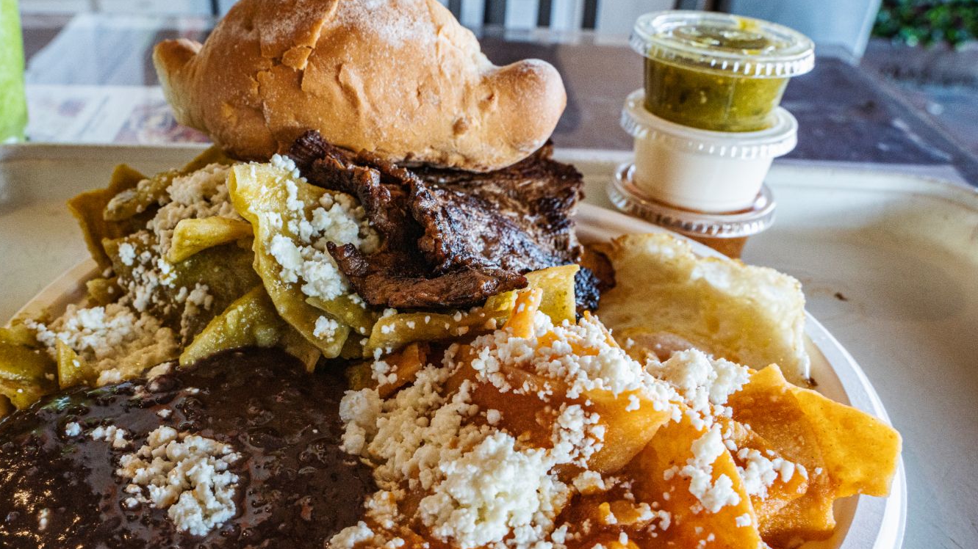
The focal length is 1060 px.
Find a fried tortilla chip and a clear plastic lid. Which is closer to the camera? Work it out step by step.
Fried tortilla chip: pixel (705, 541), depth ≈ 25.0 cm
Clear plastic lid: pixel (723, 43), depth ≈ 39.8 cm
Depths: 25.0 < 39.8
Closer: fried tortilla chip
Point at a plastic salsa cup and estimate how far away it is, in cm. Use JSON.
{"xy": [718, 67], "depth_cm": 38.2}
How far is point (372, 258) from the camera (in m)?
0.31
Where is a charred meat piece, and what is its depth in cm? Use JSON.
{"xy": [452, 225], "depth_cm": 30.9}
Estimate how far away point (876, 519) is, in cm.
27.1
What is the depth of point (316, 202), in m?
0.31
